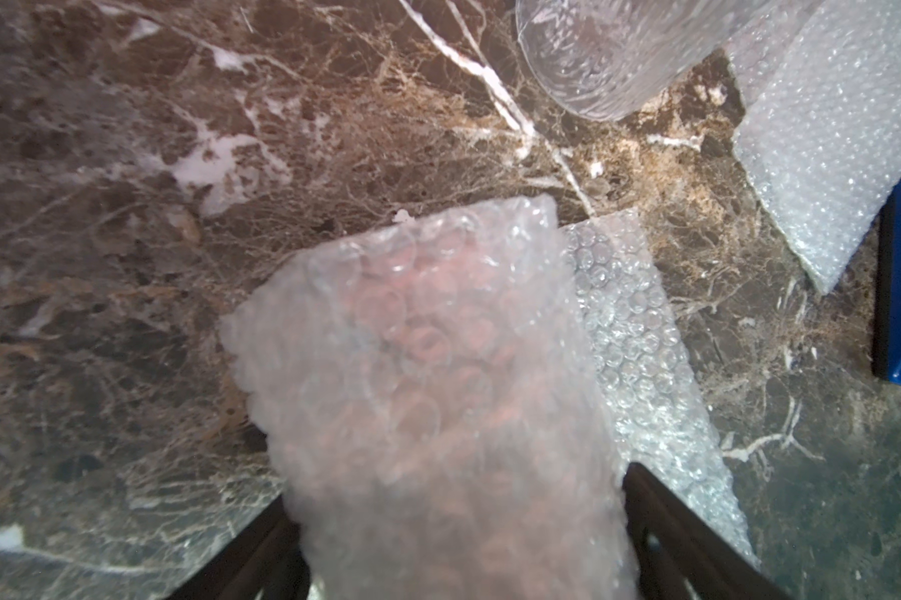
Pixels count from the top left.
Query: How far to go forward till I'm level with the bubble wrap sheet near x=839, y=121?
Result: 192 millimetres.
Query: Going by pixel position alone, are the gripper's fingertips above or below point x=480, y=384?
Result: Below.
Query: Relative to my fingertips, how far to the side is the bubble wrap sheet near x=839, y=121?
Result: 253 millimetres to the right.
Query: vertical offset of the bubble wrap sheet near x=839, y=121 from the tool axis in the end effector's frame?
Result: 81 millimetres up.
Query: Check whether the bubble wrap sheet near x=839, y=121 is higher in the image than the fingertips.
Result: Yes.
